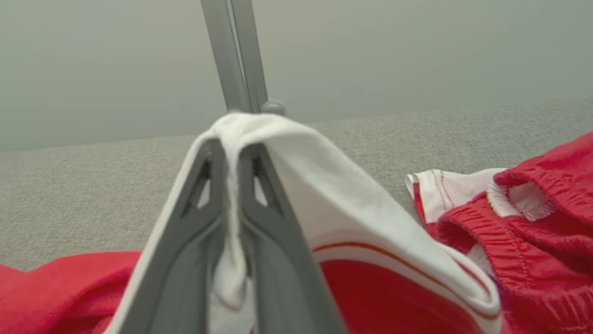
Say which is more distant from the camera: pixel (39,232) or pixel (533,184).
Pixel (39,232).
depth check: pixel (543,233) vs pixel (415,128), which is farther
Pixel (415,128).
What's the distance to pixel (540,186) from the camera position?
8.8 in.
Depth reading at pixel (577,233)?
8.6 in.
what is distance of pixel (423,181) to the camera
10.4 in.
